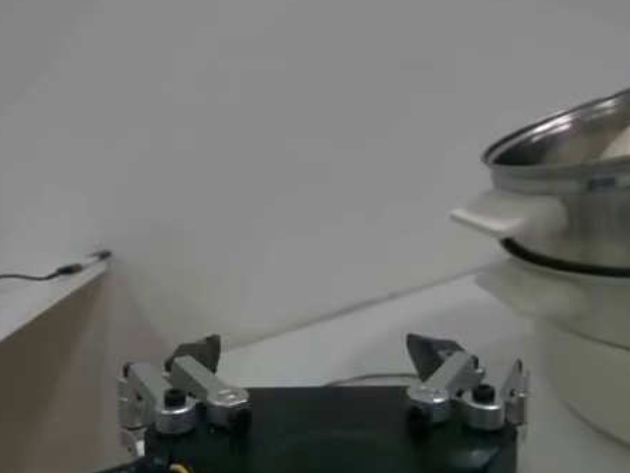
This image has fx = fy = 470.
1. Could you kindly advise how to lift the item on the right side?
Hold its side handles and keep it level
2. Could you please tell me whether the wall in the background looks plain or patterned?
Plain, with no pattern
3. What's the depth to the point at column 626, row 238? Give it in m.
0.275 m
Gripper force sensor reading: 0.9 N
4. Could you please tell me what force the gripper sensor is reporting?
The gripper force sensor is reporting 0.9 N.
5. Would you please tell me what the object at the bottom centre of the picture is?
It is the robot's gripper, with a black body and two metal-jointed fingers.
